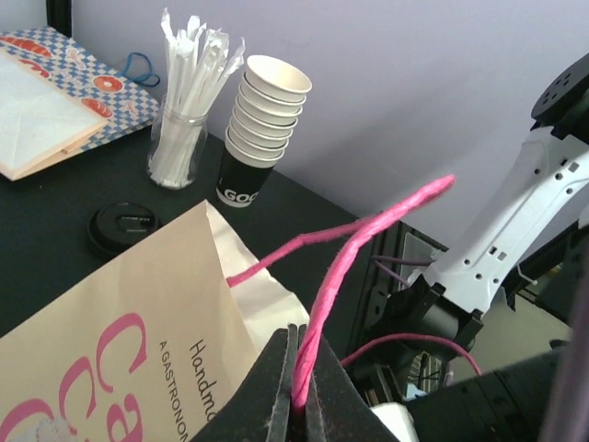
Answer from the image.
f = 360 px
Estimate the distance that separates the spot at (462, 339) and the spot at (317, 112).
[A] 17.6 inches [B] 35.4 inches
A
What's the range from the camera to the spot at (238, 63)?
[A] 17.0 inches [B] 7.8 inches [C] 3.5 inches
A
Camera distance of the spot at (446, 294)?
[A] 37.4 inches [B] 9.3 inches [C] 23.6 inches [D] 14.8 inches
D
